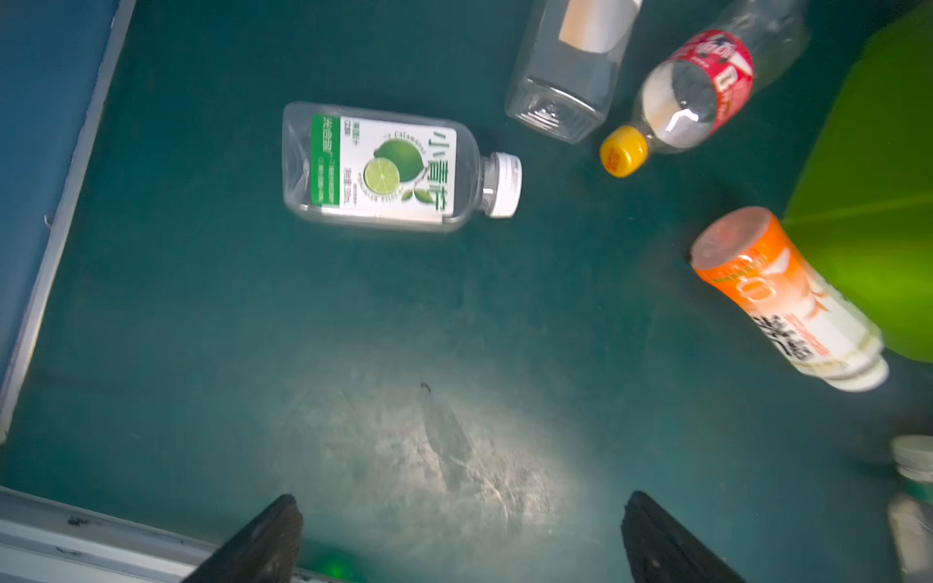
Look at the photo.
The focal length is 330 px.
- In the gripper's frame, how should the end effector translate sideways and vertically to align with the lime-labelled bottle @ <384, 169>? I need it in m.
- Shift 0.048 m to the left and 0.072 m up.
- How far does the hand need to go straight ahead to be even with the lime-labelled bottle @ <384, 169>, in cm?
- The lime-labelled bottle @ <384, 169> is 17.3 cm ahead.
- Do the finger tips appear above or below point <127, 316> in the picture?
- The finger tips appear below point <127, 316> in the picture.
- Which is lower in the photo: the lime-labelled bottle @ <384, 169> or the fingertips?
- In the photo, the fingertips appear lower than the lime-labelled bottle @ <384, 169>.
